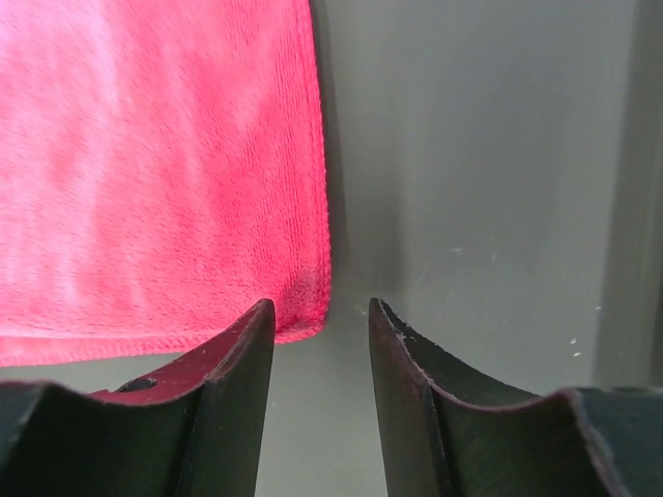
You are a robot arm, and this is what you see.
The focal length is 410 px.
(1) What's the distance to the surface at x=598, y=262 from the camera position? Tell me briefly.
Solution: The surface at x=598, y=262 sits 14.4 cm from the camera.
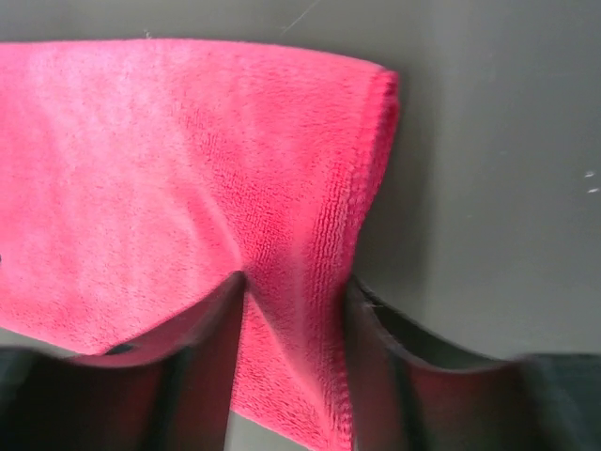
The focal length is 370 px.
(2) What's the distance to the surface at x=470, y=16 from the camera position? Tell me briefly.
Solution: The surface at x=470, y=16 sits 11.9 cm from the camera.
